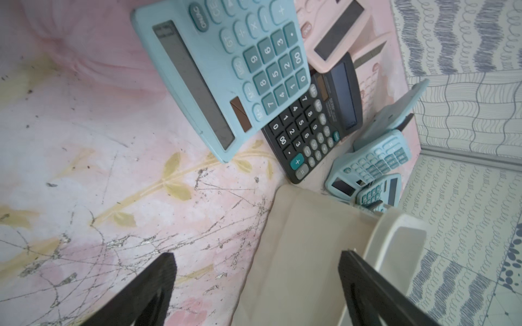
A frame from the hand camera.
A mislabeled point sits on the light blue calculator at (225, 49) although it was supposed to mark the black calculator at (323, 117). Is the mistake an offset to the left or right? Left
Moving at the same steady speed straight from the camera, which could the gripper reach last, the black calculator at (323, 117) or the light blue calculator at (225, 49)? The black calculator
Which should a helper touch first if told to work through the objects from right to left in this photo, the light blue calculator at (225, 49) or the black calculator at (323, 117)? The black calculator
